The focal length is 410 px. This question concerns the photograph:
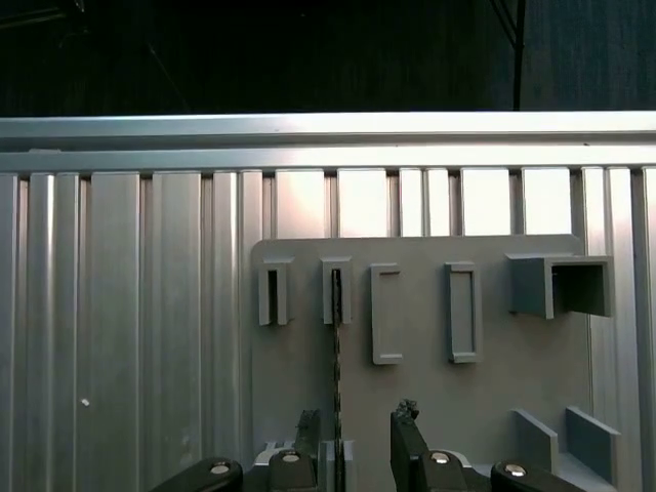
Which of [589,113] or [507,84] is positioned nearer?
[589,113]

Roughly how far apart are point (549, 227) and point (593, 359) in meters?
0.088

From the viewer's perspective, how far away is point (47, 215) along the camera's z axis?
0.257 meters

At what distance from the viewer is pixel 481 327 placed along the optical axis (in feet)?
0.784

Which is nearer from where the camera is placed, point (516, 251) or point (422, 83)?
point (516, 251)

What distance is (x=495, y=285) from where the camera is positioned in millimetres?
251

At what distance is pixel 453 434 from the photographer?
248mm

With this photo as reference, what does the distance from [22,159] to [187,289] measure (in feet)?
0.447

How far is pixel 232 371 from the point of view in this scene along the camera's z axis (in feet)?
0.831

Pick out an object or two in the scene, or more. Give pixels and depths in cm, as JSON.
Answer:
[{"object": "grey holder tray", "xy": [431, 409], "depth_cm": 24.8}]

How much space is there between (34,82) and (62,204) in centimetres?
114.6

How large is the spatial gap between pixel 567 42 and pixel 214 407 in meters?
1.350

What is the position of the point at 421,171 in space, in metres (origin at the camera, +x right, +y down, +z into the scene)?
(0.061, -0.051, 0.261)

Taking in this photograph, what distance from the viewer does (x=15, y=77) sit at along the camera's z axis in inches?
43.59

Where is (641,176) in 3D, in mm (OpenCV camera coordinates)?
(206, -49, 263)

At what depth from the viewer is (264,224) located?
0.259 meters

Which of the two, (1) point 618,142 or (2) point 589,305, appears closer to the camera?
(2) point 589,305

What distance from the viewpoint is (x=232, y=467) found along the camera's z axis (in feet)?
0.346
